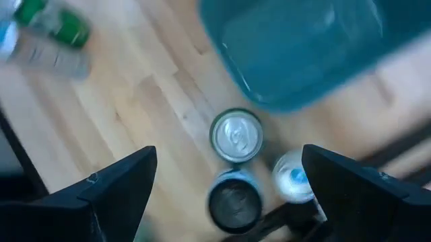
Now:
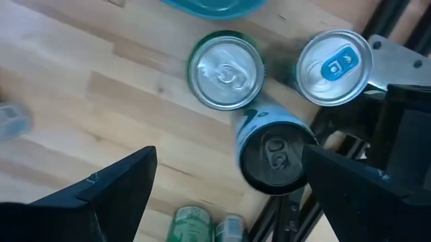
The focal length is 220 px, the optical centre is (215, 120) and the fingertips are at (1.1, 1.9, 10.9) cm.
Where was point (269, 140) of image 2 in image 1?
[237, 190]
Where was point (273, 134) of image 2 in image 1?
[242, 187]
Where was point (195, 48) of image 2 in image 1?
[229, 110]
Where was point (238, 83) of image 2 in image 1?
[240, 146]
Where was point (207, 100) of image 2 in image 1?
[215, 143]
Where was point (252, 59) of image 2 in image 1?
[257, 138]
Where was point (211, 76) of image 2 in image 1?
[228, 132]
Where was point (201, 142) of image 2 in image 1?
[183, 170]
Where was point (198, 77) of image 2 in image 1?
[219, 127]
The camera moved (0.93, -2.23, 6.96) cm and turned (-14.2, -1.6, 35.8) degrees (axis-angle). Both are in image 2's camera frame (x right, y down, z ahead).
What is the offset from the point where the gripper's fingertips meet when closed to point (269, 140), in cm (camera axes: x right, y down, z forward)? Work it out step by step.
Match in image 1: (237, 190)
Lens distortion: small
Without the rotation = (237, 190) rotated by (14.2, 1.6, -35.8) degrees = (261, 110)
Shift in y = 110 - 140 = -30 px
Pixels from centre = 110 - 120 = -10 px
Depth = (focal length · move down - pixels from centre · move ahead) / shift = (220 · (-2.23) - (-10) · 6.96) / (-30) = (-490.6 - (-69.6)) / (-30) = -421 / (-30) = 14.0 cm
Right of the camera = (x - centre x) · depth / focal length = (269 - 215) · 14.0 / 220 = 3.4 cm
Down from the camera = (y - centre y) · depth / focal length = (140 - 120) · 14.0 / 220 = 1.3 cm
Offset = (right, down, depth) - fingertips = (3.4, 1.3, 14.0) - (1.1, 1.9, 10.9) = (2.3, -0.6, 3.1) cm
If I closed now, would that point be between the fingertips? no
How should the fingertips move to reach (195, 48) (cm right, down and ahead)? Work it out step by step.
Match in image 1: (229, 110)
Lens distortion: small
Without the rotation = (229, 110) rotated by (14.2, 1.6, -35.8) degrees = (210, 48)
Shift in x = 210 - 195 = 15 px
Pixels from centre = 210 - 215 = -5 px
Depth = (focal length · move right - pixels from centre · move ahead) / shift = (220 · 0.93 - (-5) · 6.96) / 15 = (204.6 - (-34.8)) / 15 = 239.4 / 15 = 16.0 cm
Right of the camera = (x - centre x) · depth / focal length = (195 - 215) · 16.0 / 220 = -1.5 cm
Down from the camera = (y - centre y) · depth / focal length = (48 - 120) · 16.0 / 220 = -5.2 cm
Offset = (right, down, depth) - fingertips = (-1.5, -5.2, 16.0) - (1.1, 1.9, 10.9) = (-2.6, -7.1, 5.1) cm
If I closed now, would that point be between the fingertips? no
